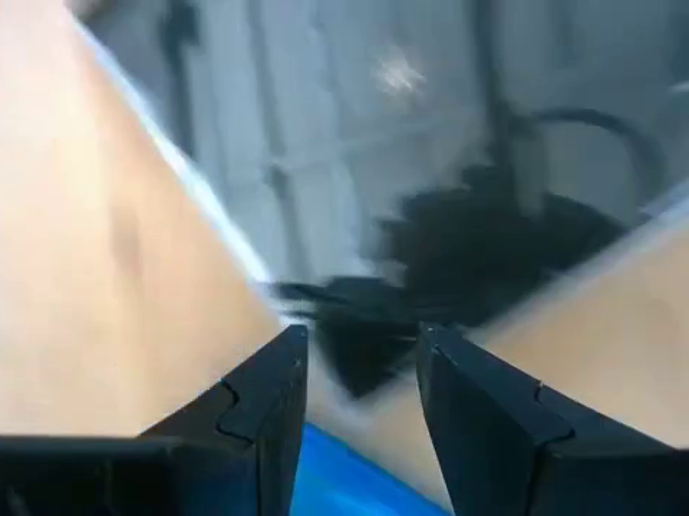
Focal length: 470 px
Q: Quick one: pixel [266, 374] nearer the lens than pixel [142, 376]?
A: Yes
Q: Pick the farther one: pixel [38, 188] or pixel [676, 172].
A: Of pixel [38, 188] and pixel [676, 172], the one farther from the camera is pixel [38, 188].
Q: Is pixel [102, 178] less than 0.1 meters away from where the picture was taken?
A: No
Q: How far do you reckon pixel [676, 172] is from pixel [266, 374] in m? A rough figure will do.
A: The estimated distance from pixel [266, 374] to pixel [676, 172] is 0.10 meters.
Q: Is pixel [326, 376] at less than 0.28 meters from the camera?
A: Yes
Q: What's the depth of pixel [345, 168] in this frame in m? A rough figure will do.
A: The z-distance from the camera to pixel [345, 168] is 0.13 meters.
